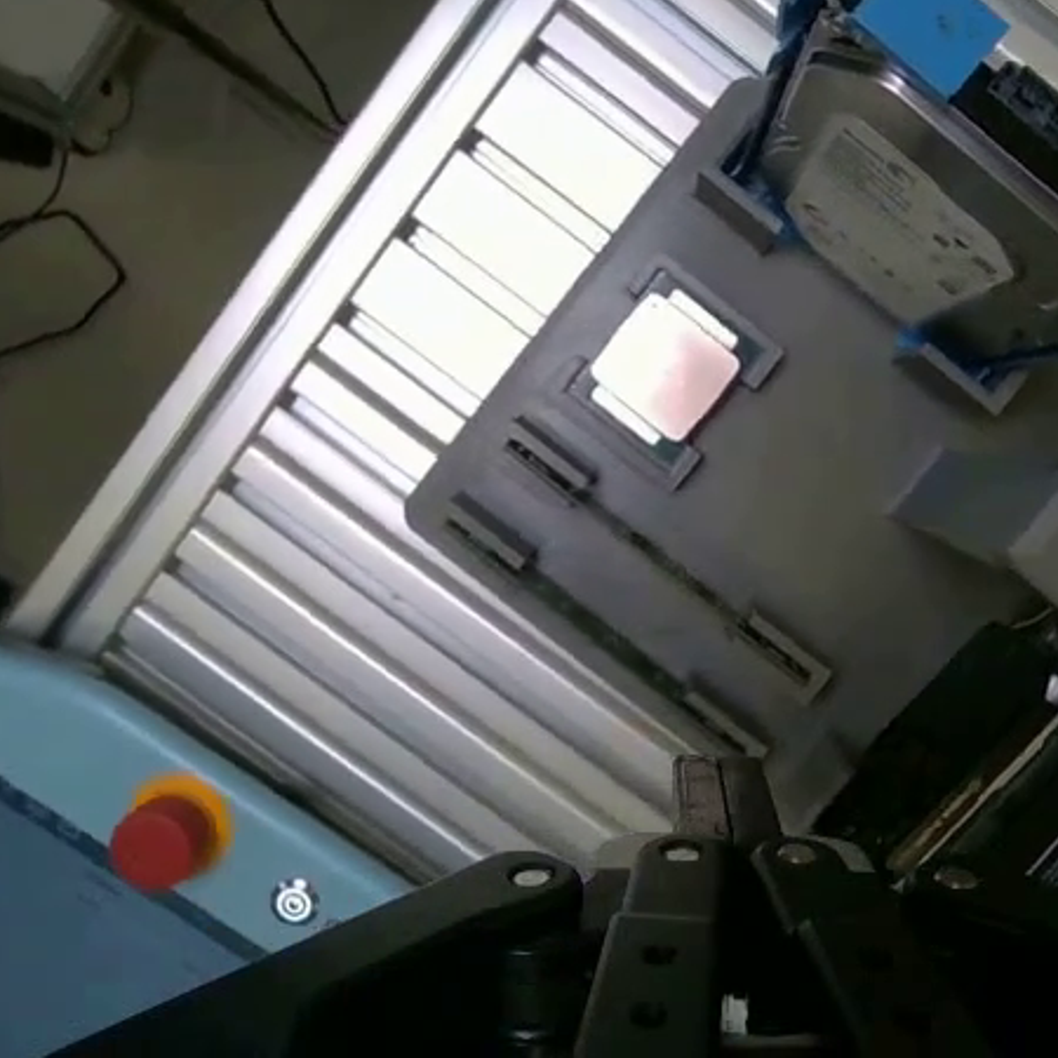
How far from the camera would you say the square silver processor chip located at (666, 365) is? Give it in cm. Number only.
32.6
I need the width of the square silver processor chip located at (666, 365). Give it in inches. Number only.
1.7
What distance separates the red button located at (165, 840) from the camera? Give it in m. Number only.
0.307
